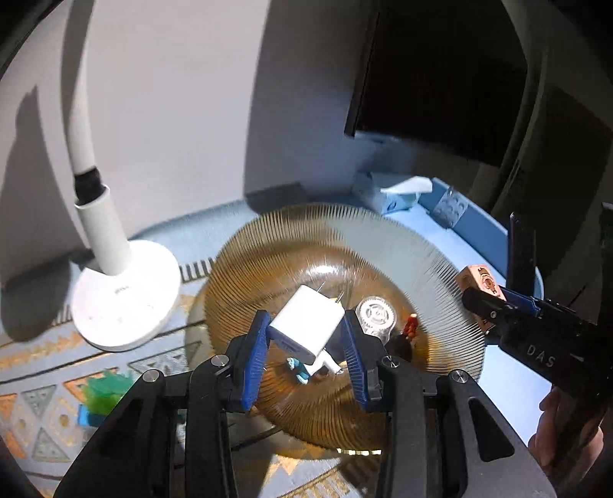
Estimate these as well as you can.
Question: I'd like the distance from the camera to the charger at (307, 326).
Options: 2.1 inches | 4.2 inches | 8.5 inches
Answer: 4.2 inches

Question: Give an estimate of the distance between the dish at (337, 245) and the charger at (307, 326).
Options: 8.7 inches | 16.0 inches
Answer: 8.7 inches

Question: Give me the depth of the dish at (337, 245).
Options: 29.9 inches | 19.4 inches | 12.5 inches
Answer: 12.5 inches

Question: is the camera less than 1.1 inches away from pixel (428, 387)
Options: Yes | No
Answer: No

